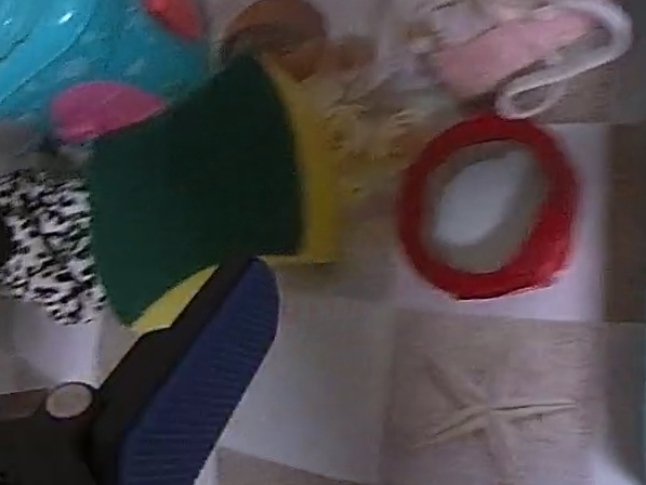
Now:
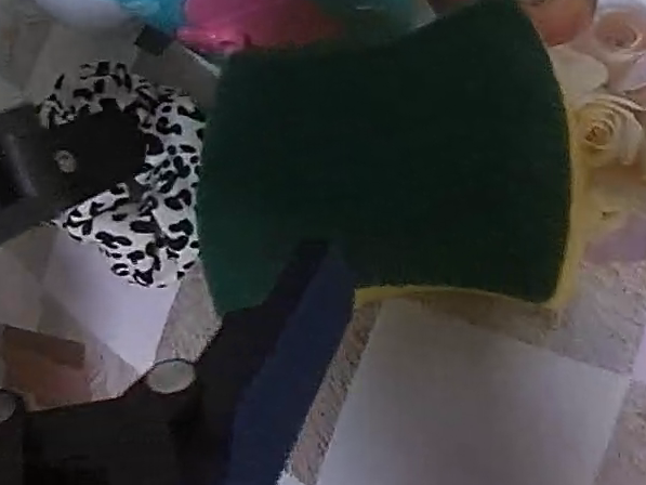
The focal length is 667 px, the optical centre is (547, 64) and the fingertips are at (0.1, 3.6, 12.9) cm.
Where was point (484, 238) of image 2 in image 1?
[254, 221]
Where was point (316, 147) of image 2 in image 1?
[153, 189]
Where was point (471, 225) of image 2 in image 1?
[246, 214]
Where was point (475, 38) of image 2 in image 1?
[231, 91]
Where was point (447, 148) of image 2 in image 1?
[226, 168]
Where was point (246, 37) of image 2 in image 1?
[101, 125]
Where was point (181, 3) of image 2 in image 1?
[48, 112]
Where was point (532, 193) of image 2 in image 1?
[280, 189]
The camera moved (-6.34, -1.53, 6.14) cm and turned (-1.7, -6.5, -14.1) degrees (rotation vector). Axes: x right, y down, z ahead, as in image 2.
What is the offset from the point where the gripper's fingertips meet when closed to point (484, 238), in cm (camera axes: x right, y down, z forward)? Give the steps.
In image 1: (254, 221)
Lens distortion: too large to triangulate
Depth by eye ≈ 13.6 cm
Right of the camera ≈ -1.3 cm
Down from the camera ≈ 3.7 cm
From the fingertips = (right, down, depth) - fingertips = (-1.3, 3.7, 13.6) - (0.1, 3.6, 12.9) = (-1.4, 0.1, 0.7) cm
If I closed now, would that point be between the fingertips? maybe
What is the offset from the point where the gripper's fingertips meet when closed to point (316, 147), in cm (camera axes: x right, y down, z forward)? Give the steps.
In image 1: (153, 189)
Lens distortion: too large to triangulate
Depth by eye ≈ 15.3 cm
Right of the camera ≈ -5.6 cm
Down from the camera ≈ 2.0 cm
From the fingertips = (right, down, depth) - fingertips = (-5.6, 2.0, 15.3) - (0.1, 3.6, 12.9) = (-5.7, -1.6, 2.4) cm
If I closed now, would that point be between the fingertips? no
